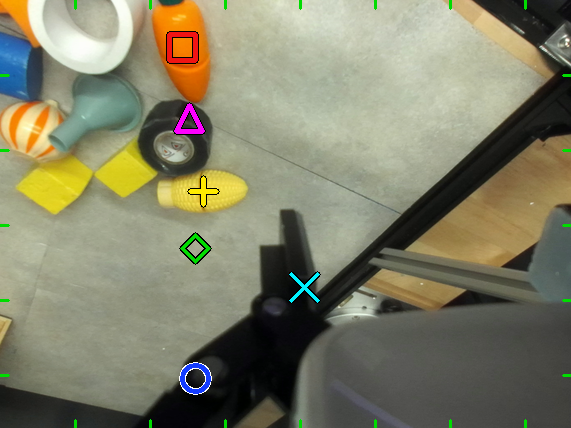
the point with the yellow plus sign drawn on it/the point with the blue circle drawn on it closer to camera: The point with the blue circle drawn on it
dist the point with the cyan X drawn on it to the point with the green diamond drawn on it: 36.7 centimetres
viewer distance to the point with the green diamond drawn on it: 46.3 centimetres
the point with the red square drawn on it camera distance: 28.0 centimetres
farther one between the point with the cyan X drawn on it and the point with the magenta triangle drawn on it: The point with the magenta triangle drawn on it
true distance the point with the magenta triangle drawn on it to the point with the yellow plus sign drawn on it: 6.8 centimetres
